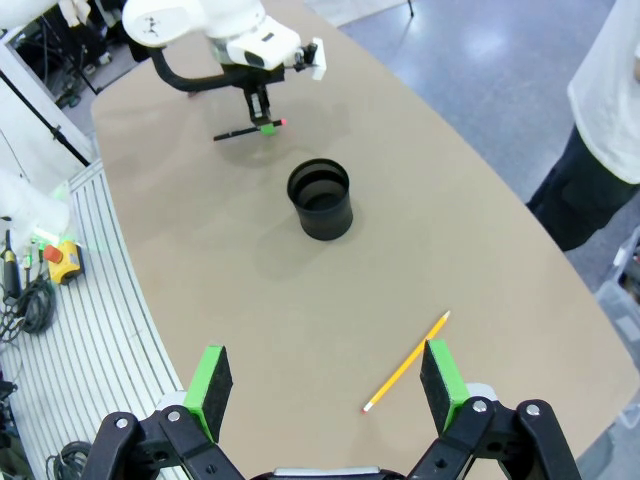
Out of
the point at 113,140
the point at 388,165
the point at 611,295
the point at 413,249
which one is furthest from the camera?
the point at 611,295

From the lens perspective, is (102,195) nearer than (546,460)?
No

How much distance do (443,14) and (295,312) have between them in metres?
2.546

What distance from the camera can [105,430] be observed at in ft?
0.261

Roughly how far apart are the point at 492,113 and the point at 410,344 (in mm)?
1748

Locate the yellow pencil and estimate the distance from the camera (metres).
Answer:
(407,363), 0.463 metres

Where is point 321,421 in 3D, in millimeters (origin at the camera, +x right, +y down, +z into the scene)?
(3, 236, 455)

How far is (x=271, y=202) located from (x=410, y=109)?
0.999 feet

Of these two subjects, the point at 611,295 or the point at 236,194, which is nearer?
the point at 236,194

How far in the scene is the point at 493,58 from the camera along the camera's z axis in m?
1.911

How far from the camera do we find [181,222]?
1.944ft

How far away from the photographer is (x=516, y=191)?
1560 millimetres

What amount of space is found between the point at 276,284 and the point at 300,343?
9.5 centimetres

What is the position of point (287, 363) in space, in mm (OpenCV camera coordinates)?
(-44, 162, 489)

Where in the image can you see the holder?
(320,198)

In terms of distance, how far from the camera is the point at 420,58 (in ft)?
6.443

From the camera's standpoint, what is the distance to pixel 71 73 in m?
2.356

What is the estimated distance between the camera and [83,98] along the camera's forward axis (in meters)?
2.264

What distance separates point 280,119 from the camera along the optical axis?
61.7 cm
